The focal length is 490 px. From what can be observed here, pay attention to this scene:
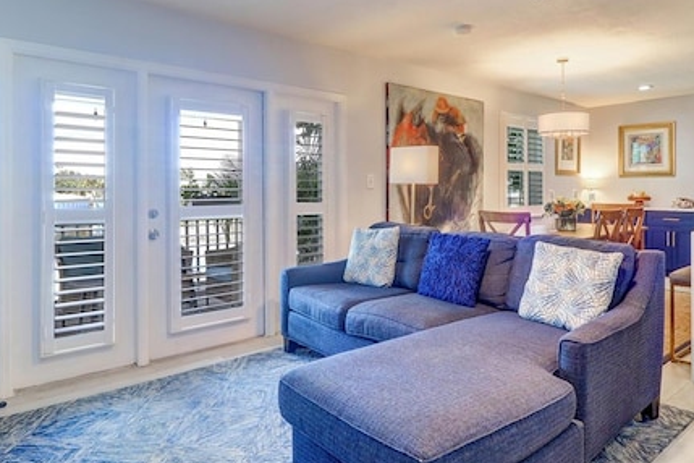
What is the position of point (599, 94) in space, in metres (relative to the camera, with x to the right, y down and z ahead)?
(3.30, -1.79, 6.04)

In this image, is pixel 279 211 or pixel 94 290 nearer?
pixel 94 290

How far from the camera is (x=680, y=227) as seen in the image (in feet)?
18.9

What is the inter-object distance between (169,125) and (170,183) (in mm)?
399

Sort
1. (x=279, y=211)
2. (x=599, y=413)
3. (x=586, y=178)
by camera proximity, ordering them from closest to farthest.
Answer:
(x=599, y=413) < (x=279, y=211) < (x=586, y=178)

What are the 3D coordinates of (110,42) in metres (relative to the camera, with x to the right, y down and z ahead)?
(-1.48, -1.20, 3.16)

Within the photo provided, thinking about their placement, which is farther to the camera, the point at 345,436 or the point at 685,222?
the point at 685,222

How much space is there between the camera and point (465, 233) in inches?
120

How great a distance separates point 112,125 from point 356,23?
1.80m

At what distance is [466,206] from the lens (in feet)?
17.1

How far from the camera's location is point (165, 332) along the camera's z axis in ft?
11.6

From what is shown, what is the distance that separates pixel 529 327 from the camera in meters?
2.27

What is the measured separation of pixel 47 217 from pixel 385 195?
266cm

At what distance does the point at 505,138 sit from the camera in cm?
568

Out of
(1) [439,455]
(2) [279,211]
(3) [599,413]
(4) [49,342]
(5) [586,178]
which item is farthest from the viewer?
(5) [586,178]

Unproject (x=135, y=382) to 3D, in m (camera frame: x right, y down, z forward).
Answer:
(-1.24, 0.88, 3.09)

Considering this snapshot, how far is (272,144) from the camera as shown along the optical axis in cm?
388

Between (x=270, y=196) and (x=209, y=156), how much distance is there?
0.56 m

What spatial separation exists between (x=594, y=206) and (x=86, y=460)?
163 inches

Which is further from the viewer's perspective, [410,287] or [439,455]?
[410,287]

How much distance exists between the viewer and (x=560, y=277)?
233 cm

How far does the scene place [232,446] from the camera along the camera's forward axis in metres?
2.32

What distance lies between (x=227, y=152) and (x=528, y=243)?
2.25m
